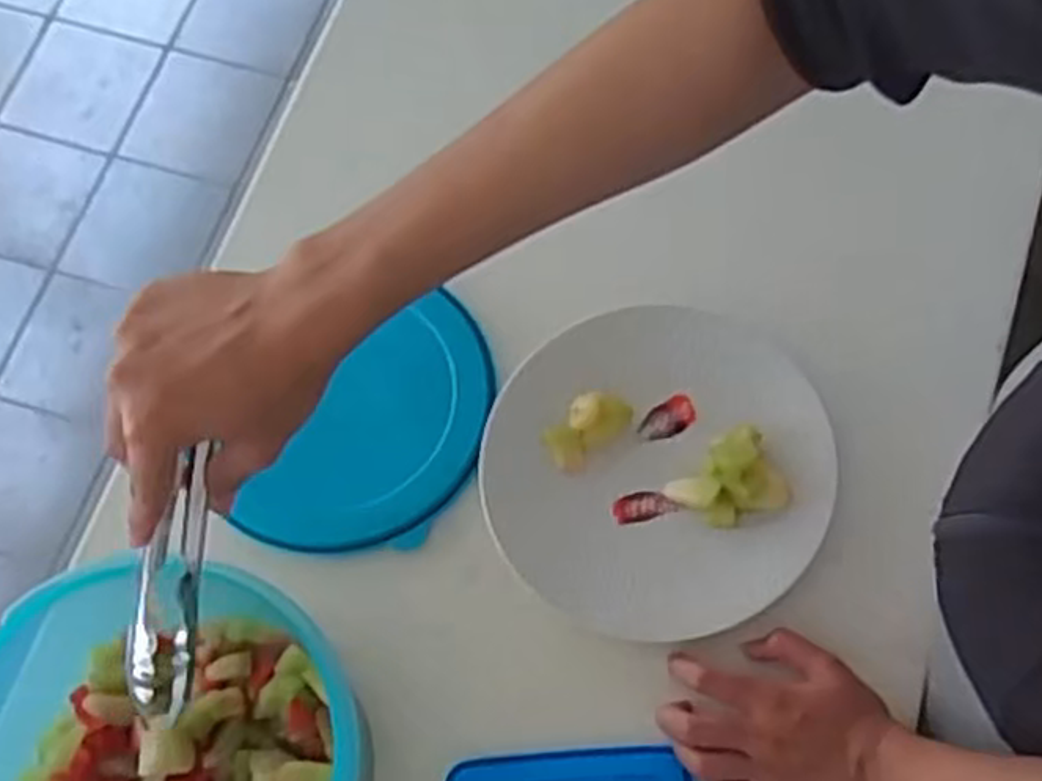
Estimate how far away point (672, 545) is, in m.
0.612
